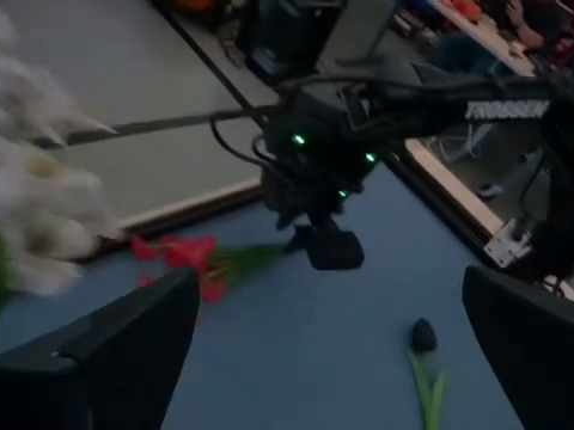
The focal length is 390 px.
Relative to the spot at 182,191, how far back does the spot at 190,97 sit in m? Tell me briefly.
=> Approximately 0.45 m.
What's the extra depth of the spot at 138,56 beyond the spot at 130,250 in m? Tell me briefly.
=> Depth difference is 1.74 m.
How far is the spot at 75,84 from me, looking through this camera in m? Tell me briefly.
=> Roughly 1.88 m.
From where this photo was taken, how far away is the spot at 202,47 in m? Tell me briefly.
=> It's about 2.56 m away.
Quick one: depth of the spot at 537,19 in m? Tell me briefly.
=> 2.84 m.
